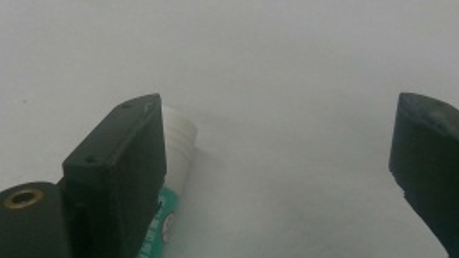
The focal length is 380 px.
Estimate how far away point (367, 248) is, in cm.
13.1
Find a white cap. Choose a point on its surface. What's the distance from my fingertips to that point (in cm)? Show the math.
Where the fingertips would meet: pixel (281, 143), depth ≈ 11.2 cm
White cap: pixel (181, 129), depth ≈ 12.8 cm
Forward = object depth - fingertip depth = 12.8 - 11.2 = 1.6 cm
Right of the fingertips ≈ -3.3 cm
Down from the fingertips ≈ -0.4 cm
Distance = √(forward² + right² + down²) = √(1.6² + (-3.3)² + (-0.4)²) = 3.7 cm
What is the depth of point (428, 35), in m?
0.18
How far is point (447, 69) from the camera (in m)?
0.17
